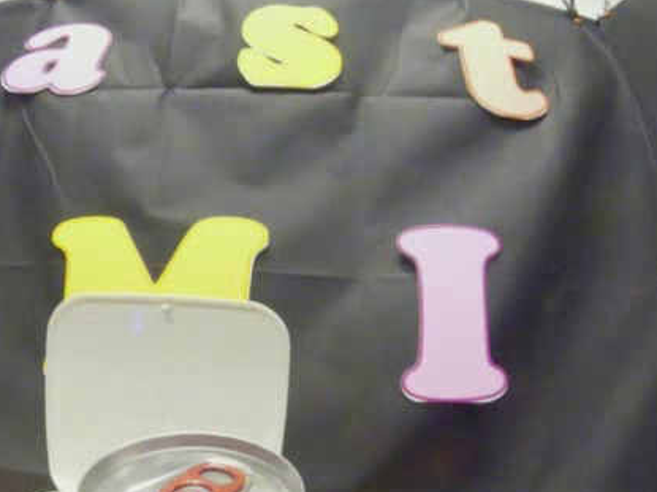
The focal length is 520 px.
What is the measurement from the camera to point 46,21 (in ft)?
3.055

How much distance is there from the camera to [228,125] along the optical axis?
0.866 m

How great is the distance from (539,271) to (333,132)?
426mm

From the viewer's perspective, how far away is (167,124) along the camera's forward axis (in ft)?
2.819

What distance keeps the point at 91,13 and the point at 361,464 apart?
3.800ft

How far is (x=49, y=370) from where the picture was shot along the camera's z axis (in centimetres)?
34.1

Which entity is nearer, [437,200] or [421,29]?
[437,200]

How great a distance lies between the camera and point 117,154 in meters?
0.823

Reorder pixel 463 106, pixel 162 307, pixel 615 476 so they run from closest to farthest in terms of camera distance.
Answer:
pixel 162 307 < pixel 615 476 < pixel 463 106

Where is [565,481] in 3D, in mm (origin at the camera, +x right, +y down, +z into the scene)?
(423, 397, 693)

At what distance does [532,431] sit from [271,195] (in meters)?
0.596

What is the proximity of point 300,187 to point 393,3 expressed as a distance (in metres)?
0.557

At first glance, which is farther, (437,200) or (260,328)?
(437,200)

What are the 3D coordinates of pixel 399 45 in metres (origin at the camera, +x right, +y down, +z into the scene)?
(0.162, -0.460, 0.934)

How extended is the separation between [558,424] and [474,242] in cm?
35.3

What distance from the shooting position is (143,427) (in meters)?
0.350

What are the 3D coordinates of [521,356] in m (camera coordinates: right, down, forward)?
(0.311, 0.175, 0.744)

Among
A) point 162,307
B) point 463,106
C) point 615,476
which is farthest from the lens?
point 463,106

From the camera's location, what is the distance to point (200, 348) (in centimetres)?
36.5

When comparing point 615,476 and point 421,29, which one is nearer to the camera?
point 615,476

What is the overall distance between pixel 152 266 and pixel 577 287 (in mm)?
695

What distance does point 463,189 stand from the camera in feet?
2.711

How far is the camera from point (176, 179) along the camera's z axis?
81.9 cm
